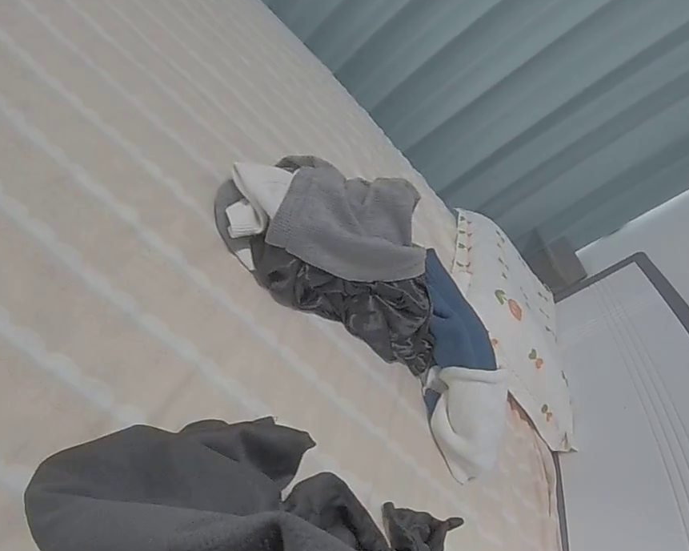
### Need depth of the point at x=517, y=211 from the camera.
Estimated at 163 cm.

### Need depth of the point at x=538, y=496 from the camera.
Estimated at 67 cm.

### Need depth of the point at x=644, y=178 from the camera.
Estimated at 141 cm.

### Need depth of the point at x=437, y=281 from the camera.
Estimated at 57 cm.

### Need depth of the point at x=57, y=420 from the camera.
Estimated at 21 cm.

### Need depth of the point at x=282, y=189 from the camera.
Estimated at 43 cm.

